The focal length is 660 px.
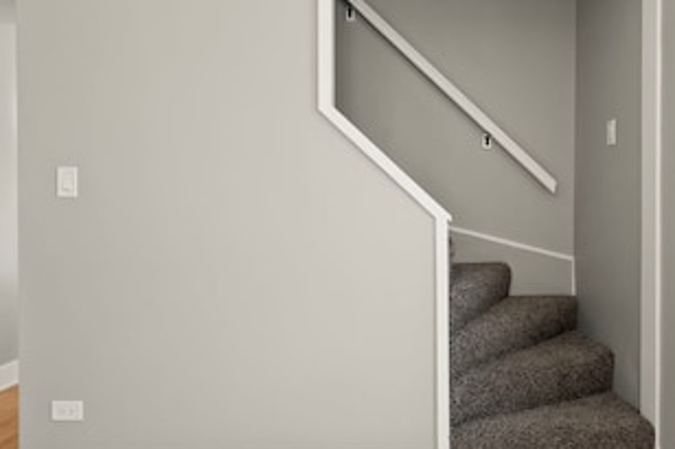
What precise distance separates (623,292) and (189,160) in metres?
1.98

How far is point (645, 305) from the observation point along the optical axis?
8.55ft

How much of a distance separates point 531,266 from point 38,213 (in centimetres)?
245

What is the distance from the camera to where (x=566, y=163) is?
3.56m

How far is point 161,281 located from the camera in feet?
8.93

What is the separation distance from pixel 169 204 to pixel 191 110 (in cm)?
39

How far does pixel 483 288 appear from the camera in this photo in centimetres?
301

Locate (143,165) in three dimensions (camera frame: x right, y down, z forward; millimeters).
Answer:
(-768, -240, 2721)

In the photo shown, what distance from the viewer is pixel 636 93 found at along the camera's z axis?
2.71 m

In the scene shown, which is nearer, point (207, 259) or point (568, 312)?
point (207, 259)

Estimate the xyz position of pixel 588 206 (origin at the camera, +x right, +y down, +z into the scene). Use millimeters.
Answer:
(1327, -93, 3339)

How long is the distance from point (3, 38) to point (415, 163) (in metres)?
2.65

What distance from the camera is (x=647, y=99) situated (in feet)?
8.41

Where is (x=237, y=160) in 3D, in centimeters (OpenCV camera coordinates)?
(-39, -26, 270)

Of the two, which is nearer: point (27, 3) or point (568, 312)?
point (27, 3)

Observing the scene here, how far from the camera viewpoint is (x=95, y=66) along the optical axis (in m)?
2.72

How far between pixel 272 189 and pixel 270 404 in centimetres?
87

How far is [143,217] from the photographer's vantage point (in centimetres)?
272

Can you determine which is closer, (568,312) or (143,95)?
(143,95)

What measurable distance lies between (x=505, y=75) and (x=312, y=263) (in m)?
1.69

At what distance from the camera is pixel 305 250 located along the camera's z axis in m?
2.68
